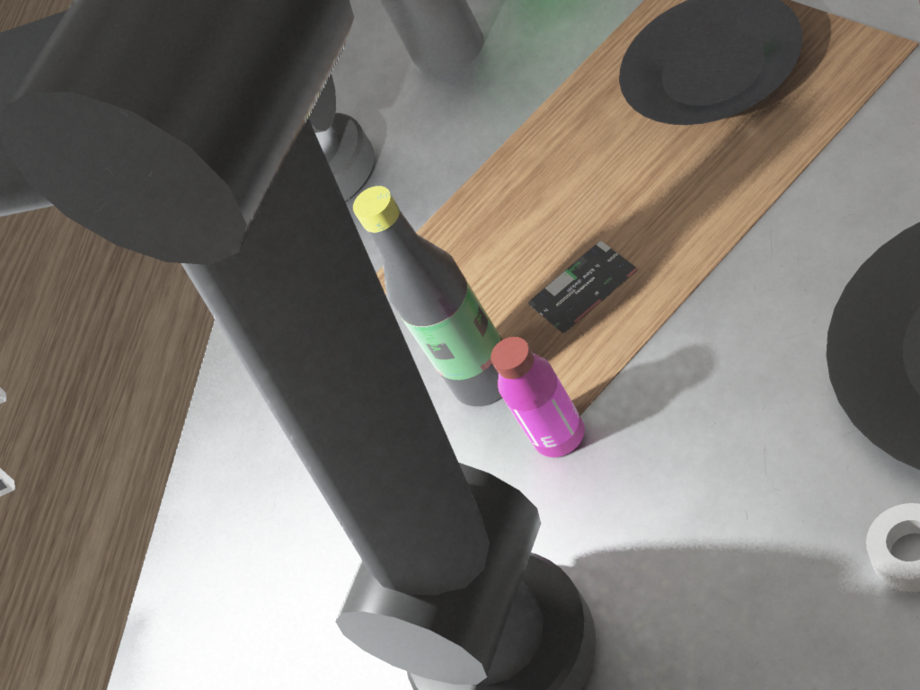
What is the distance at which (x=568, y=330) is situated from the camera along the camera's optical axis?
1.261 meters

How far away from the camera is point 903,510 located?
3.377 feet

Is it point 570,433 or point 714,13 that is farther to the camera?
point 714,13

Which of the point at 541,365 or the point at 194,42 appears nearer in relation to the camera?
the point at 194,42

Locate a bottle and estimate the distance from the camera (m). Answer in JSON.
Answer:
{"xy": [433, 300], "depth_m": 1.145}

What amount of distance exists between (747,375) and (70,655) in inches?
54.16

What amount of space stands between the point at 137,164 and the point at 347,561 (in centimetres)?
67.8

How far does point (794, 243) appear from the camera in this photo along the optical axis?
122.7 cm

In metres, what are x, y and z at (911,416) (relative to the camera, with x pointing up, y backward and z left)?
(-0.052, -1.081, -0.328)

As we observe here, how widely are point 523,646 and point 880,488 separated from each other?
11.05 inches

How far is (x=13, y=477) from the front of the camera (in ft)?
8.103

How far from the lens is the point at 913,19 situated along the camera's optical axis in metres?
1.324

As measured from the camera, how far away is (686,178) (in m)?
1.312

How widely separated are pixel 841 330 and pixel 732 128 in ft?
0.874

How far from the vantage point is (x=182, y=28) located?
1.864ft

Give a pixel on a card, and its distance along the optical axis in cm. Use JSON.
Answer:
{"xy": [582, 287], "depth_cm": 128.3}

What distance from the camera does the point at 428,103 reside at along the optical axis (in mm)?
1510

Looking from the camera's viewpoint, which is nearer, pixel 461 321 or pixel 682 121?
pixel 461 321

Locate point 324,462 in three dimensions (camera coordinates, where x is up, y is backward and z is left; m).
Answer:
(-0.064, -0.810, 0.074)
